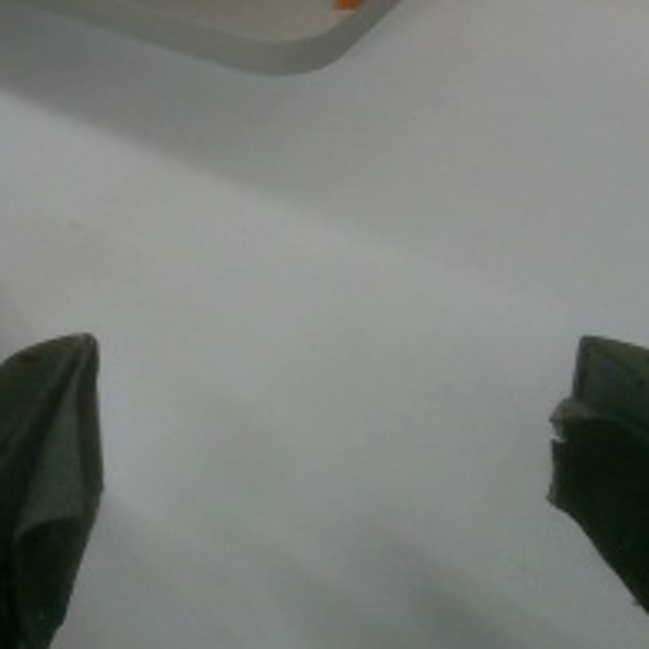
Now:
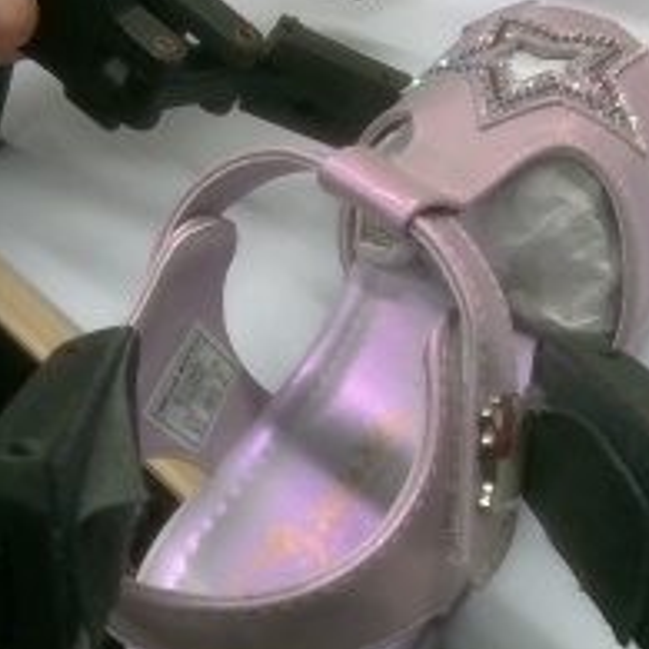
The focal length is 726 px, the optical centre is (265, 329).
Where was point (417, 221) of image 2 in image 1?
moved
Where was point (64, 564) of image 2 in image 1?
on the gripper
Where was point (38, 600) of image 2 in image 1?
on the gripper
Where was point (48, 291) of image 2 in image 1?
out of view
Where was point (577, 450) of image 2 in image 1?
on the gripper
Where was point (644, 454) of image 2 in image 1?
on the gripper
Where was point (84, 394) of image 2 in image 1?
on the gripper
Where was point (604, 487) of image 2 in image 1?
on the gripper
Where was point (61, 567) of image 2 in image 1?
on the gripper
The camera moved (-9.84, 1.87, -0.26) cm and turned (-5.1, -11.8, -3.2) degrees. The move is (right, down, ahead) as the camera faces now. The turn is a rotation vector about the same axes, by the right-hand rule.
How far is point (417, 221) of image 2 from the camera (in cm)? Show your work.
Same point in image 1: it moved, so can't triangulate
Depth by eye ≈ 8.7 cm
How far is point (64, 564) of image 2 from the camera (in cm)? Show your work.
Same point in image 1: it moves with the camera, so can't triangulate
Depth by eye ≈ 6.8 cm
